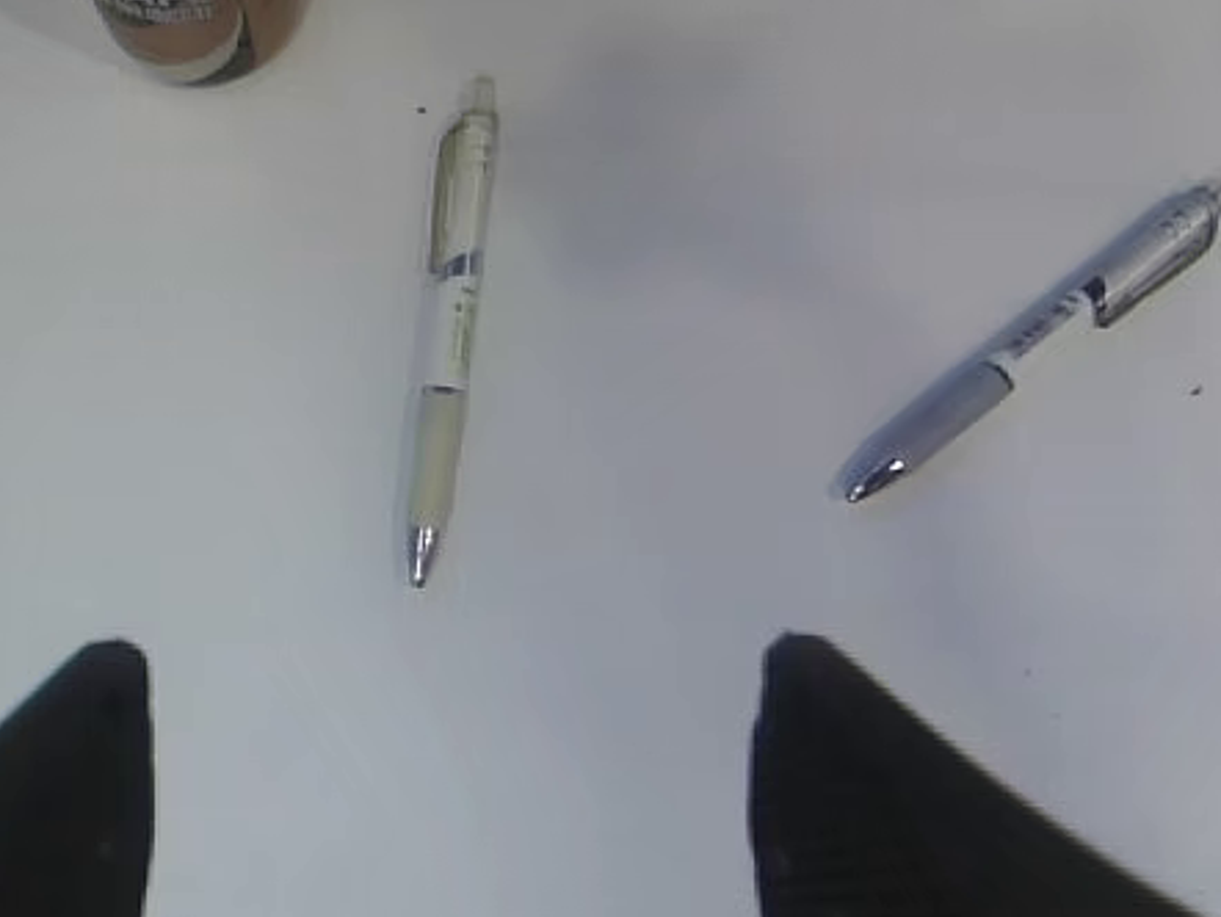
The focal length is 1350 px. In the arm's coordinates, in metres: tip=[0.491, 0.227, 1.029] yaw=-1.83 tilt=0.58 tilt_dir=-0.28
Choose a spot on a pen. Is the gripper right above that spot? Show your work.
Pen: pixel (1172, 236)
Spot straight below the gripper: (427, 690)
Gap right in the picture: about 0.208 m
Gap up in the picture: about 0.126 m
Picture right, in the arm's axes = (cos(yaw), sin(yaw)) = (cos(-1.83), sin(-1.83)) = (-0.256, -0.967)
Picture up, in the arm's axes = (-sin(yaw), cos(yaw)) = (0.967, -0.256)
Move = gap right * picture right + gap up * picture up = 0.208 * (-0.256, -0.967) + 0.126 * (0.967, -0.256) = (0.069, -0.233) m
Goal = tip + move = (0.491, 0.227) + (0.069, -0.233) = (0.560, -0.006) m
Length of the move = sqrt(0.069^2 + (-0.233)^2) = 0.243 m
Lined up (within 0.02 m)? 0.243 >= 0.02, so no
